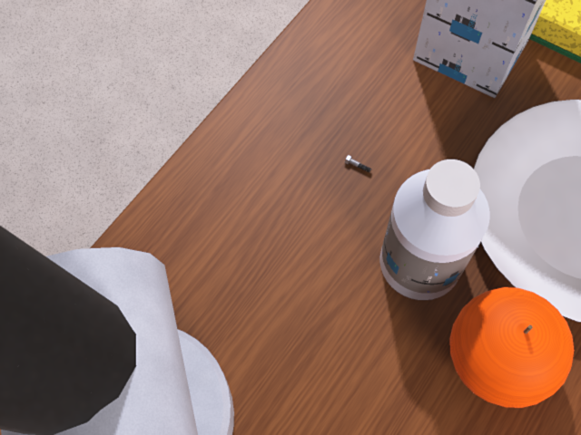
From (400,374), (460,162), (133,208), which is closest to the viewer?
(460,162)

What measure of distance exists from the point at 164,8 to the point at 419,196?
46.43 inches

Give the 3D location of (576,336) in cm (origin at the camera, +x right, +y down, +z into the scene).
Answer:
(19.3, 8.1, 49.7)

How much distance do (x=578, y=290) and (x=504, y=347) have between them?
0.349 ft

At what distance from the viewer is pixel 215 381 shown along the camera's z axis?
0.45 metres

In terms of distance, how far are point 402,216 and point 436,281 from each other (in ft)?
0.20

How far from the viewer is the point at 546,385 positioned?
0.43 m

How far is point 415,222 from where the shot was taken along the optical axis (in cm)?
42.9

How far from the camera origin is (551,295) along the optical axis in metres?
0.49

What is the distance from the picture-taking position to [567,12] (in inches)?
22.52

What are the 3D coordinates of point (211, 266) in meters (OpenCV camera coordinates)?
(-0.056, 0.035, 0.521)

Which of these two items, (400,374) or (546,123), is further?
(546,123)

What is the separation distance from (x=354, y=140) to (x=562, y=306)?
0.633ft

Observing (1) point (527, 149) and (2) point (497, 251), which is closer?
(2) point (497, 251)

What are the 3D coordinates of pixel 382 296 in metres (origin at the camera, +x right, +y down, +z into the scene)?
(0.064, 0.055, 0.510)

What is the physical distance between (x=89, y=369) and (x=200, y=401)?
0.18m

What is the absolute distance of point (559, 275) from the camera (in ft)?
1.67

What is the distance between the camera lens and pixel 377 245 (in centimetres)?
52.6

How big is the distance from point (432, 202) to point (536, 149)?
177mm

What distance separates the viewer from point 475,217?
0.43 metres

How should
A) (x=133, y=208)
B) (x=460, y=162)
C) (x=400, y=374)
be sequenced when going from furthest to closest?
(x=133, y=208) > (x=400, y=374) > (x=460, y=162)

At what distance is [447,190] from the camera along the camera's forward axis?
0.41 meters
